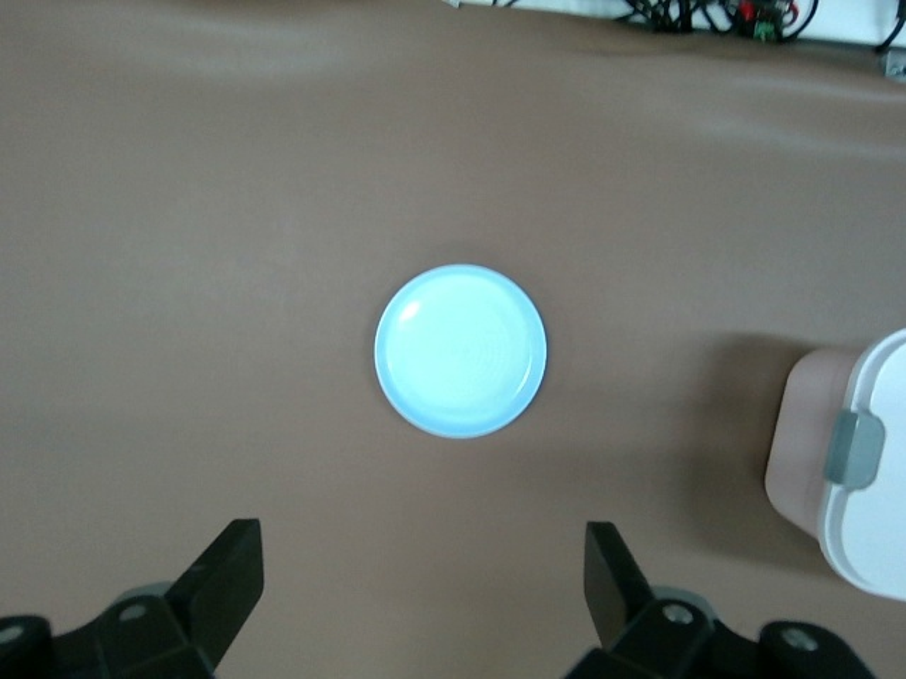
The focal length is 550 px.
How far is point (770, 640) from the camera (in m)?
0.096
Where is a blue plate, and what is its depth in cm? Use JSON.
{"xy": [460, 343], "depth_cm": 60.7}
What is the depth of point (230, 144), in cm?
60.5
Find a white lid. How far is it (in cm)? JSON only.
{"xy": [864, 517], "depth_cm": 46.9}
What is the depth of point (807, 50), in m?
0.617
